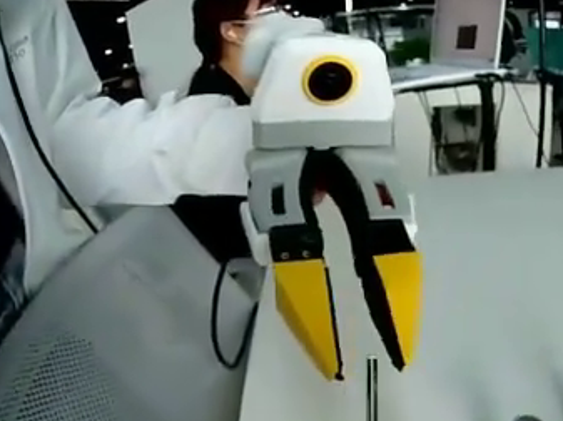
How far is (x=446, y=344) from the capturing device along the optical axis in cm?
25.0

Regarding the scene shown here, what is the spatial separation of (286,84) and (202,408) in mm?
257

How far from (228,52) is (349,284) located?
0.55 metres

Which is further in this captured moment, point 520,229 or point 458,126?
point 458,126

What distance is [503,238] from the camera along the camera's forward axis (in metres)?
0.36

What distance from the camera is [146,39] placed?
3.83 m

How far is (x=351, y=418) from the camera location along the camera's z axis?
0.710ft

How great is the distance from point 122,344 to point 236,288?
151mm

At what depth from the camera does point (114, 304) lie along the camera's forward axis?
10.13 inches

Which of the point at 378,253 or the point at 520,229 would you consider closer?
the point at 378,253

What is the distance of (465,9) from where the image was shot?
25.03 inches

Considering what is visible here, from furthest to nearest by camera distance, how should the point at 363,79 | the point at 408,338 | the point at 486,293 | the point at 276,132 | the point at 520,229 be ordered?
the point at 520,229
the point at 486,293
the point at 276,132
the point at 363,79
the point at 408,338

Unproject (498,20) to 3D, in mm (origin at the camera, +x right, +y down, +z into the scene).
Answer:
(372, -393, 515)

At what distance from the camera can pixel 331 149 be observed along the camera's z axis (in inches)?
7.80

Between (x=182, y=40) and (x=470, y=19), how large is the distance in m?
3.88

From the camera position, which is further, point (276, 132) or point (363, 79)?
point (276, 132)

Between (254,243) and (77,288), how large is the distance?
17.3 centimetres

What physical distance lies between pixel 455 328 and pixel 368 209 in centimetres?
17.9

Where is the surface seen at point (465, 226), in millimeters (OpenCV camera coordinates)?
(230, 13, 406)

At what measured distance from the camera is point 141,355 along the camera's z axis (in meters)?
0.25

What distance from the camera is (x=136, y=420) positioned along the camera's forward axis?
215mm

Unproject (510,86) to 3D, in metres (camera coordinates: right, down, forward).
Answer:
(1.209, -0.785, 1.618)

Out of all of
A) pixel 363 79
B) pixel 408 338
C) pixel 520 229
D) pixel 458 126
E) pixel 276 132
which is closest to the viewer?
pixel 408 338
